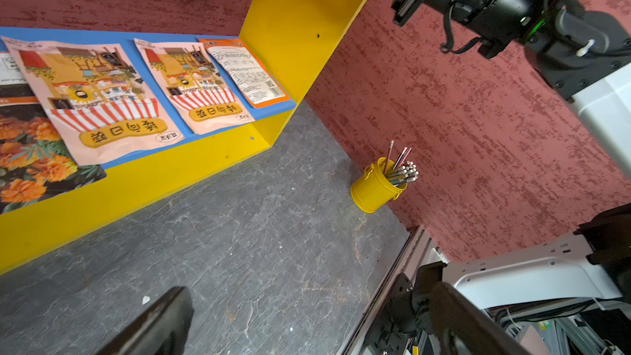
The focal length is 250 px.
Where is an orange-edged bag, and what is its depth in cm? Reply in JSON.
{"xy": [257, 84], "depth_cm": 48.2}
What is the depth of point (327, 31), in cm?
44.5
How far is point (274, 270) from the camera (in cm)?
44.2
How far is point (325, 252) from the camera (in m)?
0.525
